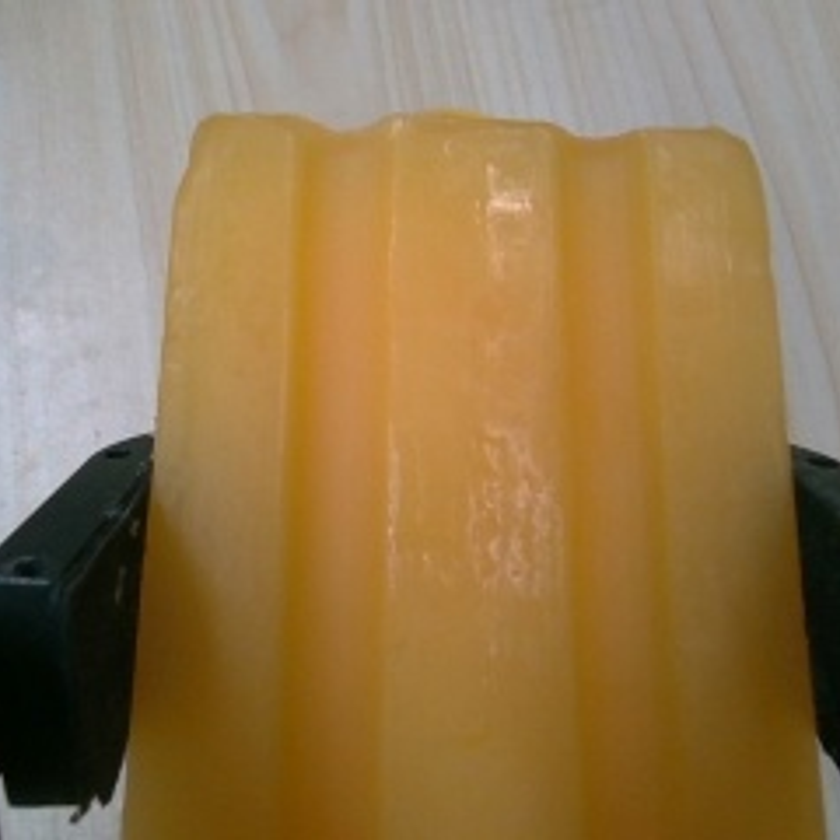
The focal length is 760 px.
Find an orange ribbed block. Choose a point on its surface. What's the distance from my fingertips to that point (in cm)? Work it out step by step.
Where the fingertips would meet: pixel (440, 463), depth ≈ 11.2 cm
Orange ribbed block: pixel (470, 621), depth ≈ 7.4 cm
Ahead = object depth - fingertip depth = 7.4 - 11.2 = -3.8 cm
Right of the fingertips ≈ 0.0 cm
Down from the fingertips ≈ 1.3 cm
Straight-line distance = sqrt(ahead^2 + right^2 + down^2) = sqrt((-3.8)^2 + 0.0^2 + 1.3^2) = 4.0 cm
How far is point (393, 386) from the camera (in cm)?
7.9
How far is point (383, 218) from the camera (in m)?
0.082
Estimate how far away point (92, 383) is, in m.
0.209
